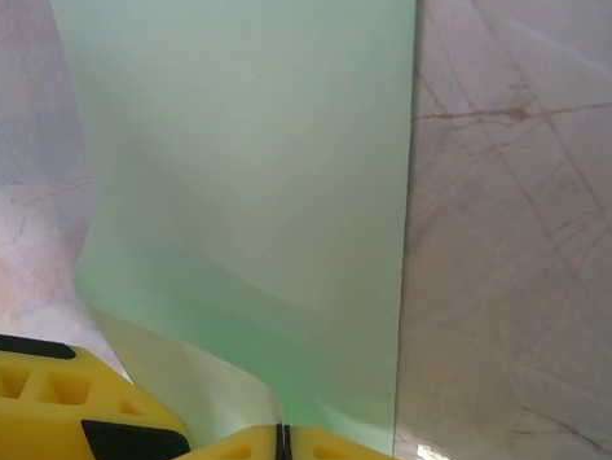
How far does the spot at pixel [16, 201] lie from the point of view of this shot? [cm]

17.6 cm

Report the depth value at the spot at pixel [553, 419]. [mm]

76 mm

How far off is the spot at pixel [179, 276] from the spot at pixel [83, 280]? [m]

0.046 m

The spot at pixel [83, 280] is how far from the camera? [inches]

6.0 in

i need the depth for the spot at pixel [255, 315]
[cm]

11.2 cm

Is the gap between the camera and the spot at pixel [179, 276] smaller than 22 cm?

yes

